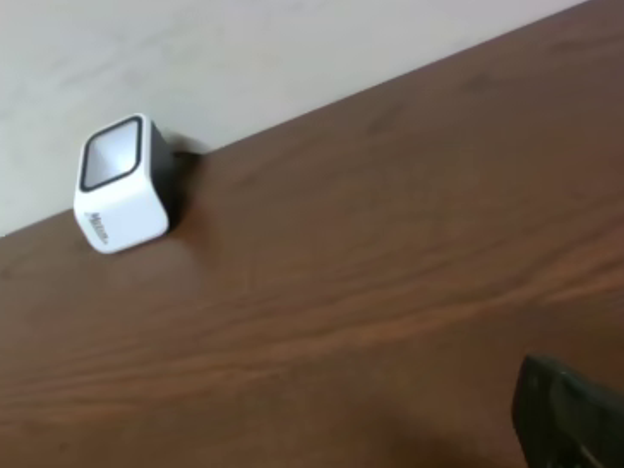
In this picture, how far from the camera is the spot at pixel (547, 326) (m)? It's roughly 0.295 meters from the lens.
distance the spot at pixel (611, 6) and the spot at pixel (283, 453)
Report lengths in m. approx 0.473 meters
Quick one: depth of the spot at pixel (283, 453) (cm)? 28.9 centimeters, roughly.
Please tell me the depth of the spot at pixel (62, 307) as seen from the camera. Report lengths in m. It's about 0.481 meters away.
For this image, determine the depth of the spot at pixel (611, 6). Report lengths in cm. Estimated at 52.1 centimeters.
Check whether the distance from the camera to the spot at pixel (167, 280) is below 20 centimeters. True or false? false
